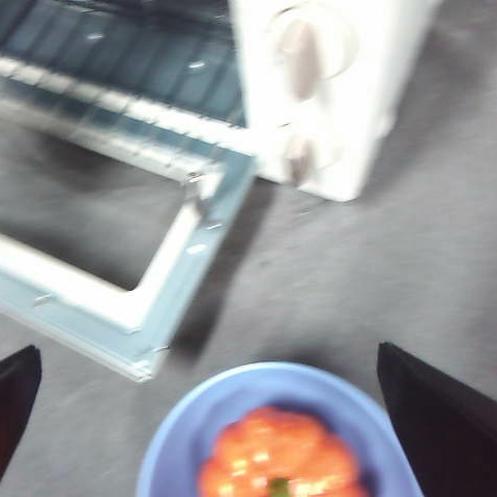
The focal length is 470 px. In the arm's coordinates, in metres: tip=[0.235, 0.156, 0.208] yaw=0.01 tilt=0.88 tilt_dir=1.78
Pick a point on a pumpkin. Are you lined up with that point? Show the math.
Pumpkin: at (278, 462)
Where the gripper would land if it went straight down: (266, 423)
Gap right in the image ≈ 0.005 m
Gap up in the image ≈ -0.018 m
Image right, in the arm's axes = (cos(yaw), sin(yaw)) = (cos(0.01), sin(0.01)) = (1.000, 0.010)
Image up, in the arm's axes = (-sin(yaw), cos(yaw)) = (-0.010, 1.000)
Move = gap right · image right + gap up · image up = 0.005 · (1.000, 0.010) + (-0.018) · (-0.010, 1.000) = (0.005, -0.018) m
Goal = tip + move = (0.235, 0.156) + (0.005, -0.018) = (0.240, 0.138) m
Distance to move = √(0.005² + (-0.018)²) = 0.019 m
Lined up (within 0.02 m)? 0.019 < 0.02, so yes
